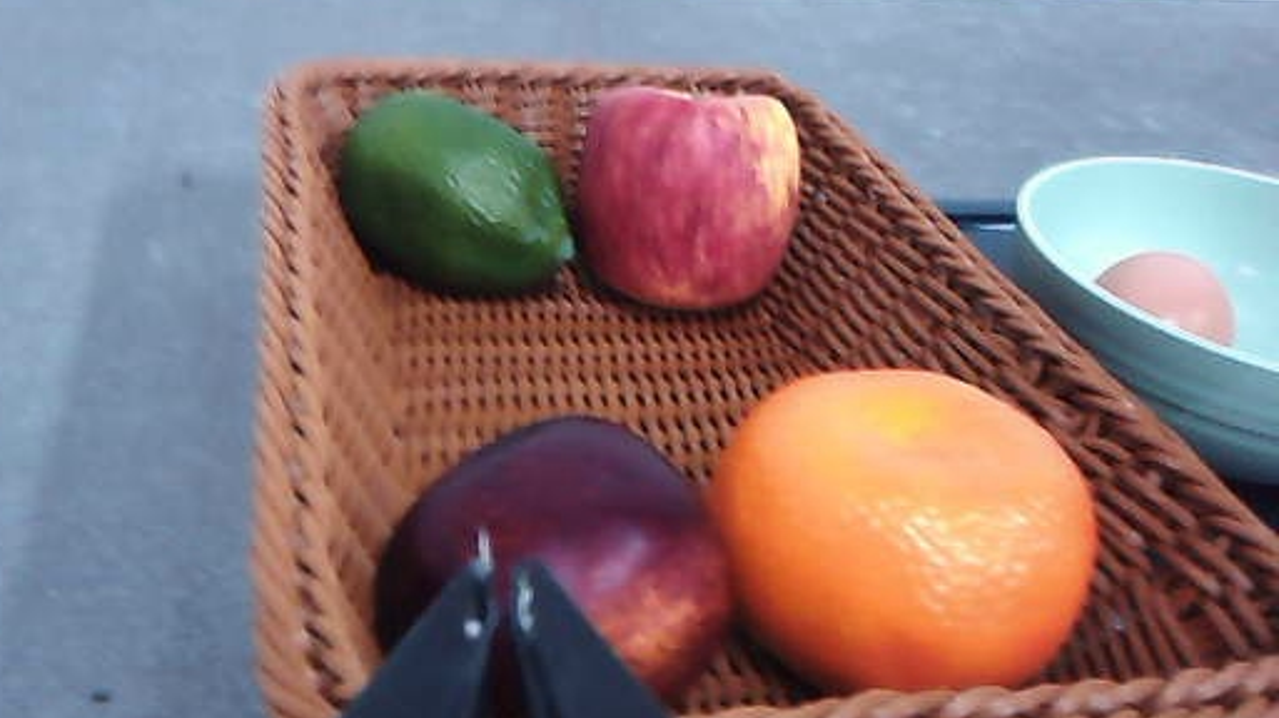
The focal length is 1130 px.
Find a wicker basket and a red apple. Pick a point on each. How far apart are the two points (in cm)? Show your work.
Wicker basket: pixel (390, 377), depth ≈ 32.6 cm
Red apple: pixel (689, 178), depth ≈ 33.4 cm
Difference in the image plane ≈ 10.5 cm
Depth difference = 33.4 - 32.6 = 0.8 cm
Distance = √(difference in the image plane² + depth difference²) = √(10.5² + 0.8²) = 10.5 cm
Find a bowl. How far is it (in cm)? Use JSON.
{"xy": [1093, 213], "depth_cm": 38.5}
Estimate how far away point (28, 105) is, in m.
0.498
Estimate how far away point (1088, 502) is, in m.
0.230
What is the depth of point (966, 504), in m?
0.215
